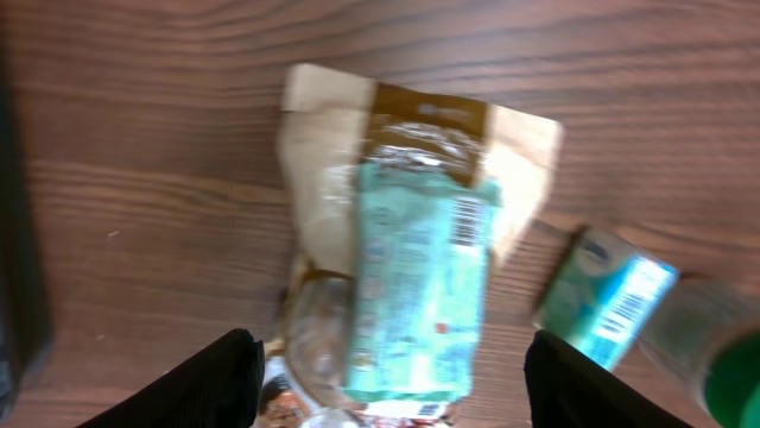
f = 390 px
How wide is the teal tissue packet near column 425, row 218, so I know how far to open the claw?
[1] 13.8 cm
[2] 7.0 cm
[2] 7.0 cm
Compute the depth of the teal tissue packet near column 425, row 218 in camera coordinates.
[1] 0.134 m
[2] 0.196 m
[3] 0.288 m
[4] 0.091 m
[2] 0.196 m
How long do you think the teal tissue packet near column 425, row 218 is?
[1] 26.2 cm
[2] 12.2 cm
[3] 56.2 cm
[2] 12.2 cm
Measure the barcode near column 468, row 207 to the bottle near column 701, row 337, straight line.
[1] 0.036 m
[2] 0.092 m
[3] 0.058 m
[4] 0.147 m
[4] 0.147 m
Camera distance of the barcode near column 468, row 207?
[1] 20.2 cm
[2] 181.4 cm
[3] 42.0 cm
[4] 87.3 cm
[1] 20.2 cm
